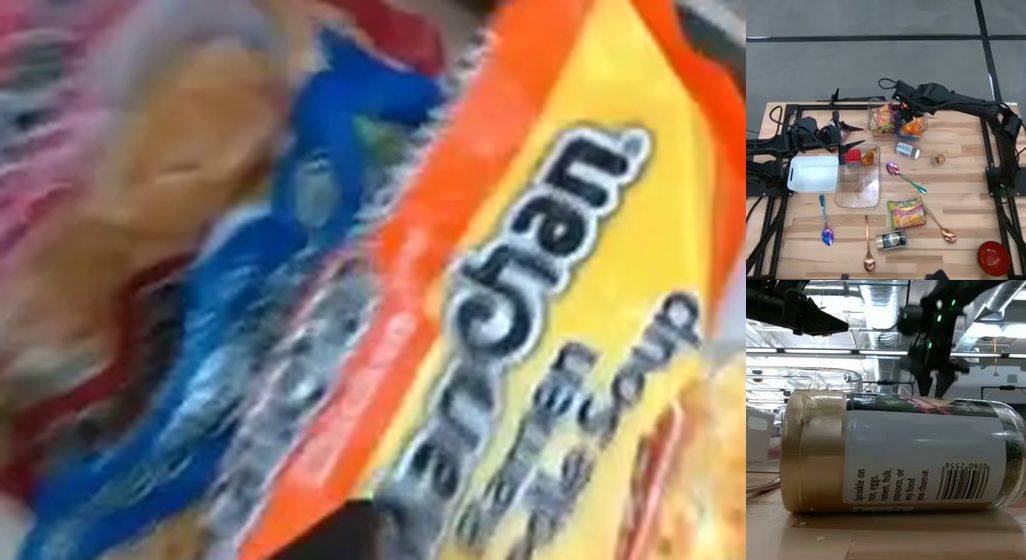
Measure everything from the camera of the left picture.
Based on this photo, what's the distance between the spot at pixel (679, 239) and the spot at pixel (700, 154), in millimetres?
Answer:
13 mm
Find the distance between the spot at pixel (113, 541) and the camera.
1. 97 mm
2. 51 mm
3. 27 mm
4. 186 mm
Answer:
4. 186 mm
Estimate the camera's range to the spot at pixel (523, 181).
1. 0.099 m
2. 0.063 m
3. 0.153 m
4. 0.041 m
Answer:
3. 0.153 m
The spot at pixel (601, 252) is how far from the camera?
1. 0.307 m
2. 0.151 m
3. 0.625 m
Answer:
2. 0.151 m
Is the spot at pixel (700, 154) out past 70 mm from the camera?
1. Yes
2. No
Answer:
1. Yes
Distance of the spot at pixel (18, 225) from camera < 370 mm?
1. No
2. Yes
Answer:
2. Yes
